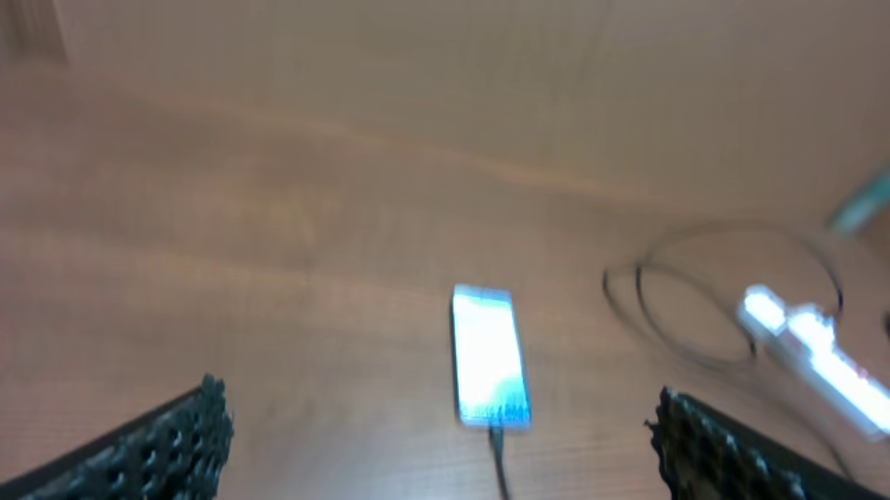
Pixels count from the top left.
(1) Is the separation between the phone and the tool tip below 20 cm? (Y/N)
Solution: N
